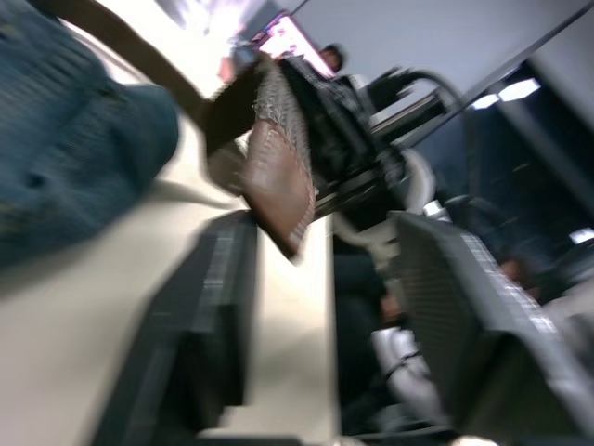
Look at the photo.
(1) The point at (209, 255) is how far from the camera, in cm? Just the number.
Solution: 6.8
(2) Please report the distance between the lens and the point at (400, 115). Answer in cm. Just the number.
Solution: 20.8
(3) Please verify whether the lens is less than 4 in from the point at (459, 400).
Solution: Yep.
